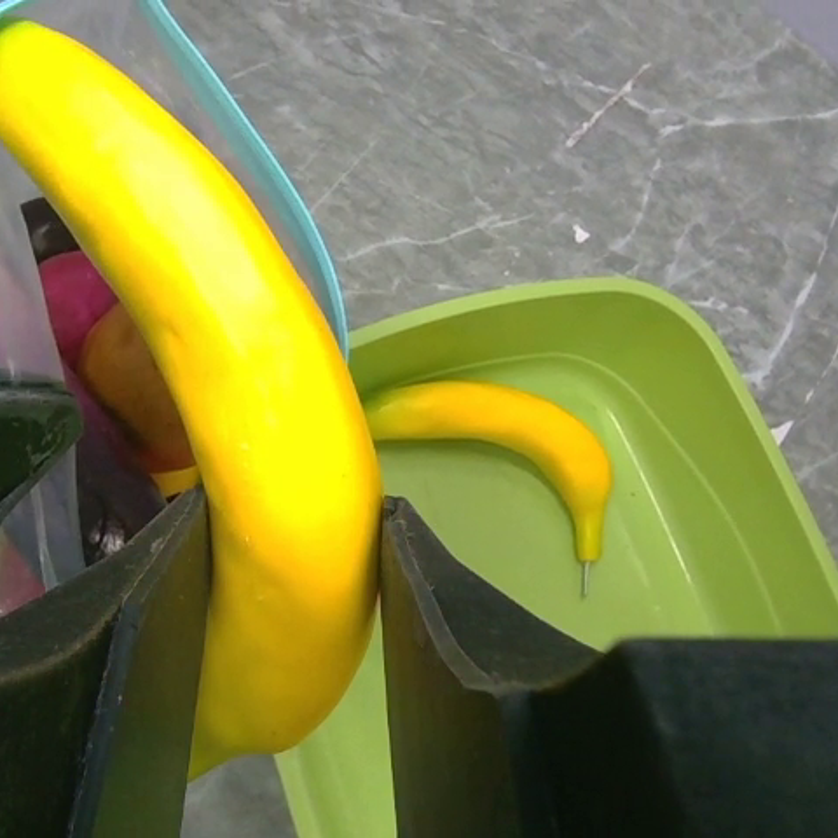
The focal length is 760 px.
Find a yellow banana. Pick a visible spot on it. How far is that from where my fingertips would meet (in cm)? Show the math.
Where the fingertips would meet: pixel (295, 510), depth ≈ 14.9 cm
Yellow banana: pixel (170, 227), depth ≈ 13.1 cm
Ahead = object depth − fingertip depth = 13.1 − 14.9 = -1.8 cm
Right of the fingertips ≈ -2.1 cm
Down from the fingertips ≈ -5.1 cm
Straight-line distance = √(ahead² + right² + down²) = √((-1.8)² + (-2.1)² + (-5.1)²) = 5.8 cm
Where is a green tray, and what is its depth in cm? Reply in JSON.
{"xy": [714, 568], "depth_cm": 42.2}
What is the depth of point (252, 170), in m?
0.159
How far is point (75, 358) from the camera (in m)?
0.258
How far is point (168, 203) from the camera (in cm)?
13.1
